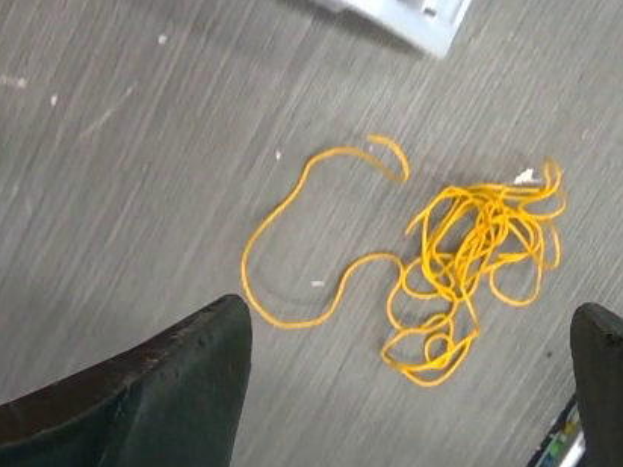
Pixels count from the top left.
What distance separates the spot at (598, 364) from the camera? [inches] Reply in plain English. The estimated depth of the spot at (598, 364) from the camera is 4.6 in.
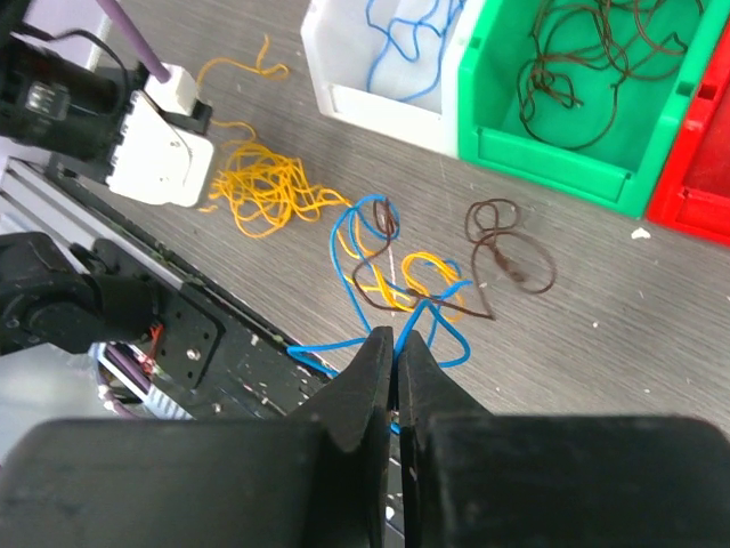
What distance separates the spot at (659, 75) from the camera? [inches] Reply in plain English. The estimated depth of the spot at (659, 75) from the camera is 11.4 in.
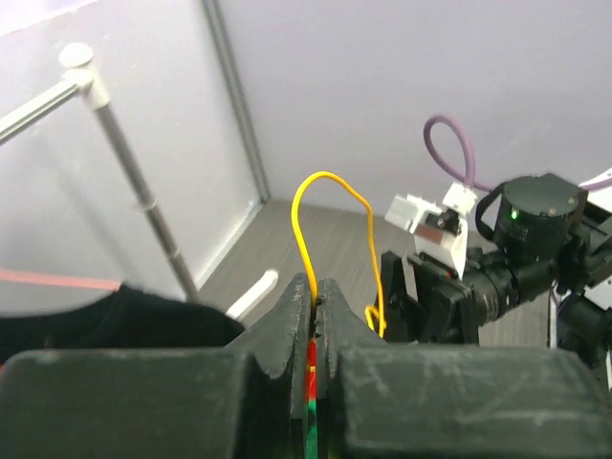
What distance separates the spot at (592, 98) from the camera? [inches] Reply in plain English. The estimated depth of the spot at (592, 98) from the camera is 27.6 in.
